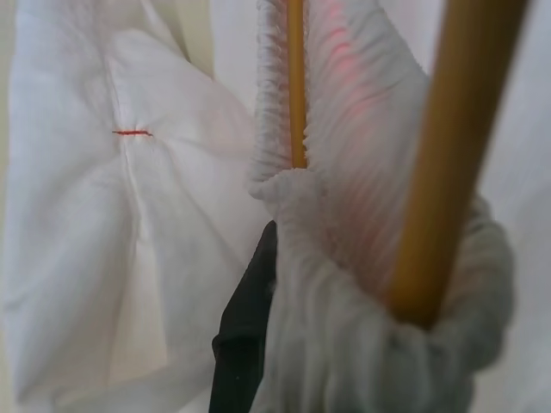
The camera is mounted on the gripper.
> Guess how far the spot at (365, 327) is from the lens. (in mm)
The camera is 84mm from the spot at (365, 327).
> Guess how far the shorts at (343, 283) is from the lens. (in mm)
The camera is 94mm from the shorts at (343, 283).
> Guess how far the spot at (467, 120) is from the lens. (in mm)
The camera is 82mm from the spot at (467, 120).
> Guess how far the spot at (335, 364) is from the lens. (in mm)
The camera is 82mm from the spot at (335, 364).
